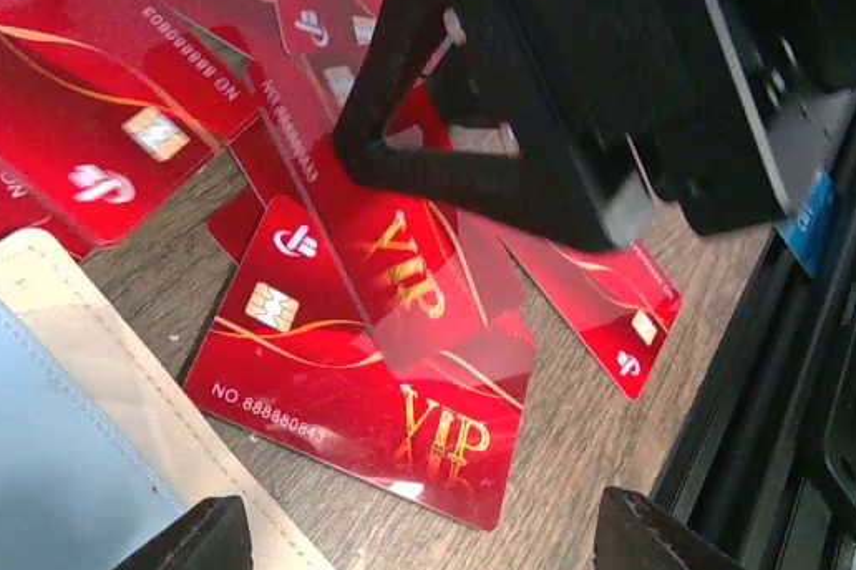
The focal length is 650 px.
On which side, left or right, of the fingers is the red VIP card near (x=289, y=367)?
Left
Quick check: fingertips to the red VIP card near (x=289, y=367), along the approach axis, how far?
54 mm
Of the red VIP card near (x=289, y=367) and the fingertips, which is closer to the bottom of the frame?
The fingertips
